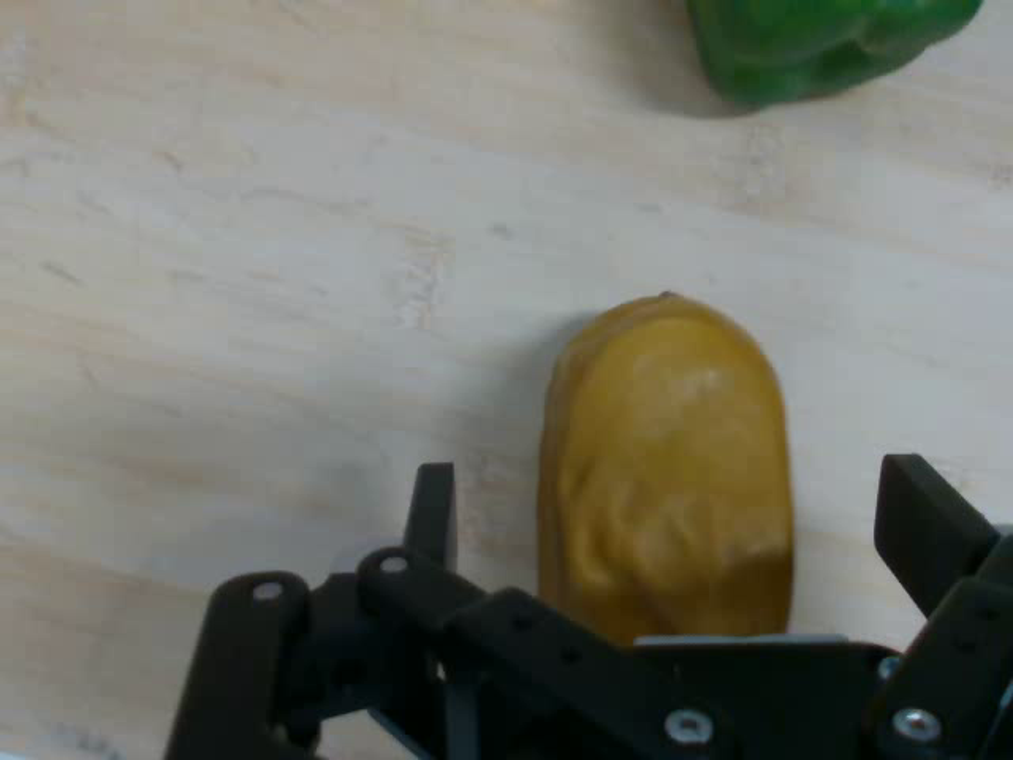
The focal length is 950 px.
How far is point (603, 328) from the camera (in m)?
0.204
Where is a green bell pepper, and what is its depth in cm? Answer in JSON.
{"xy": [822, 40], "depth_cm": 20.1}
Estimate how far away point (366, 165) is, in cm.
24.0
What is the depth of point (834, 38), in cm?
20.1
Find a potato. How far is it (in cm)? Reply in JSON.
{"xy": [668, 472], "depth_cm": 18.9}
